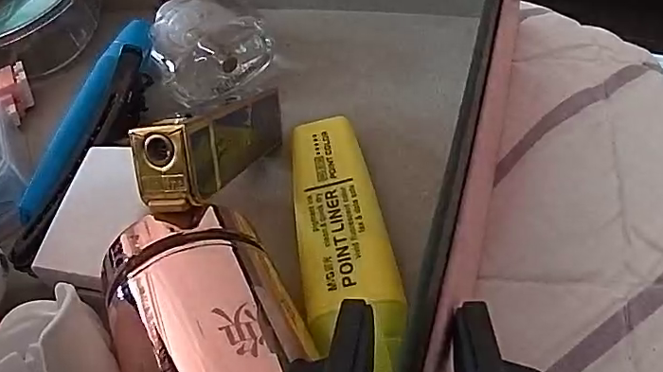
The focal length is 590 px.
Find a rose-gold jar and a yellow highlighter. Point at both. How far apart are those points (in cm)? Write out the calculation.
Rose-gold jar: pixel (206, 323), depth ≈ 11.4 cm
Yellow highlighter: pixel (343, 238), depth ≈ 15.9 cm
Difference in the image plane ≈ 2.8 cm
Depth difference = 15.9 - 11.4 = 4.5 cm
Straight-line distance = √(difference in the image plane² + depth difference²) = √(2.8² + 4.5²) = 5.3 cm
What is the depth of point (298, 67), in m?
0.23
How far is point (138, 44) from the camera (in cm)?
21.7
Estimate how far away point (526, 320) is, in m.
0.15
